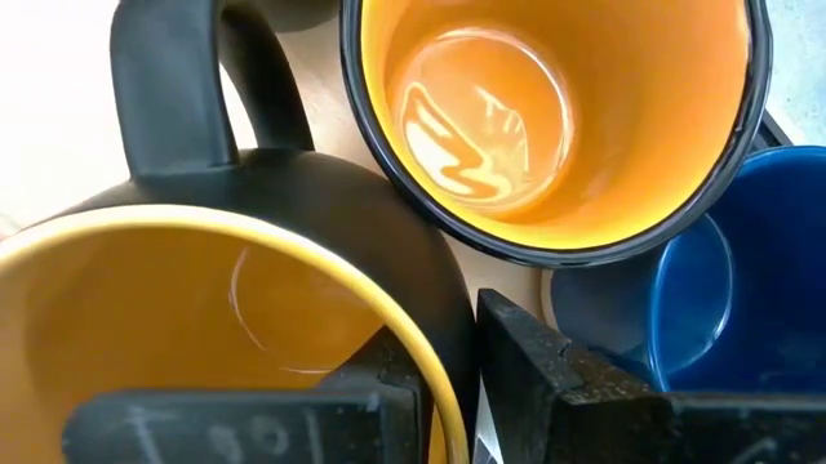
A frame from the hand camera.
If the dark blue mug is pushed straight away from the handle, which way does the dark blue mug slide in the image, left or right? right
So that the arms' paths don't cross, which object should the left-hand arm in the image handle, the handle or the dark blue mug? the handle
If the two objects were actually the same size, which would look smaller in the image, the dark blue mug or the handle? the dark blue mug
